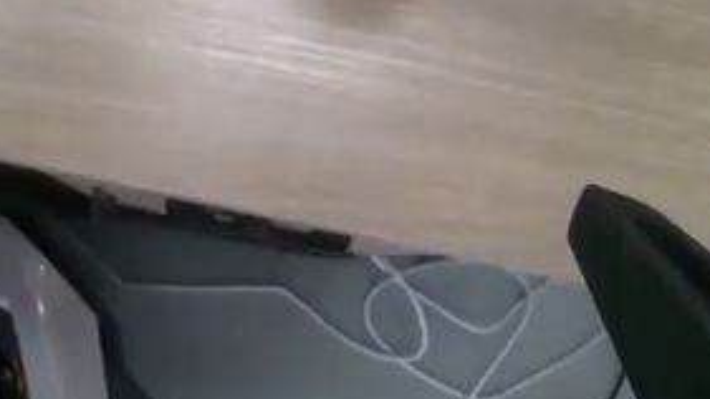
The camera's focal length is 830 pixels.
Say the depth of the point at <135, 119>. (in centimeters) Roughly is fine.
~36 cm
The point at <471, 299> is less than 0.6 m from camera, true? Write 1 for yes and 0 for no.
0
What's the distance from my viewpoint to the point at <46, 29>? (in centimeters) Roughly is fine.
~35 cm
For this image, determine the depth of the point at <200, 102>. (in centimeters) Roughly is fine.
~36 cm
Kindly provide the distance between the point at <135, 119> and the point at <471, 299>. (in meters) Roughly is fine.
~0.86 m
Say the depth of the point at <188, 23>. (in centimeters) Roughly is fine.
~37 cm
